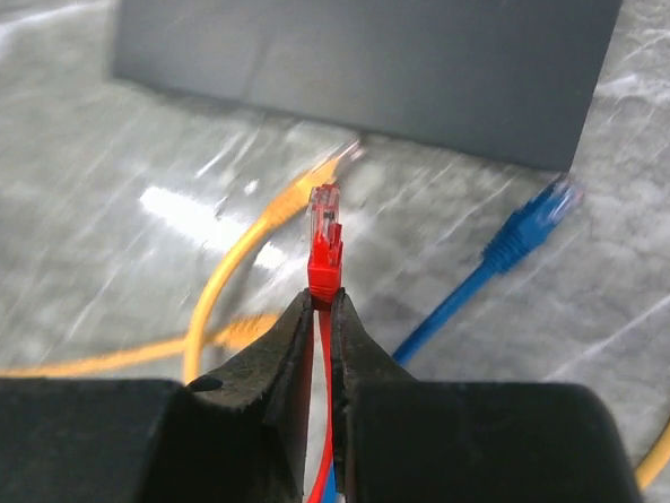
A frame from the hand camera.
Question: Compute the depth of the surface at (296, 381) in camera coordinates.
Answer: 7.8 cm

Question: Would you say the surface at (446, 242) lies more than 10 cm from where the camera is? Yes or no?
Answer: yes

Question: Nearer to camera: the surface at (177, 363), or the surface at (138, 66)?
Answer: the surface at (138, 66)

Question: Say which is more distant from the camera: the surface at (220, 75) or the surface at (303, 189).
Answer: the surface at (303, 189)

Question: Give the depth of the surface at (464, 206) relative to the camera.
Answer: 17.1 cm

